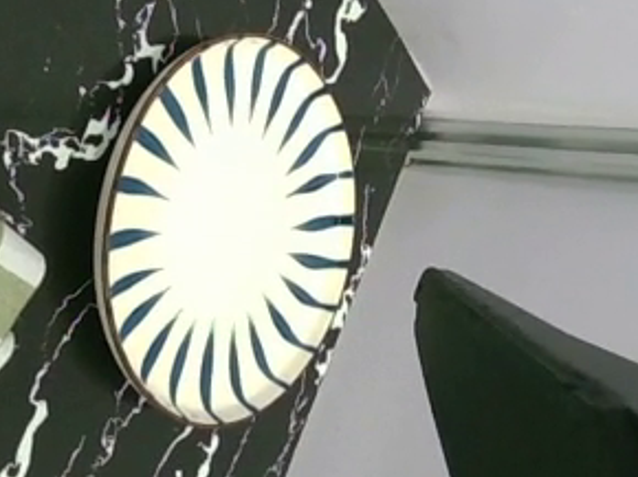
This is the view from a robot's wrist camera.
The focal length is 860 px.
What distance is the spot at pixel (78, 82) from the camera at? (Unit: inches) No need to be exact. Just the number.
14
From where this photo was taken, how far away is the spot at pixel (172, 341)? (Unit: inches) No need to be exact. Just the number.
17
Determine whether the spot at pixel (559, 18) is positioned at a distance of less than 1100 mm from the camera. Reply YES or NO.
YES
